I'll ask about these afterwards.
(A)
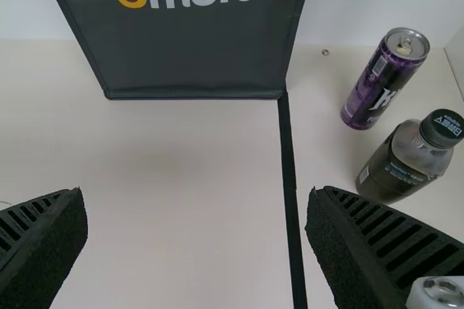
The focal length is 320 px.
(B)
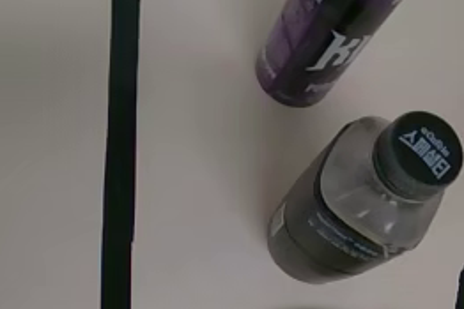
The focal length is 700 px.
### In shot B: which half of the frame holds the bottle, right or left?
right

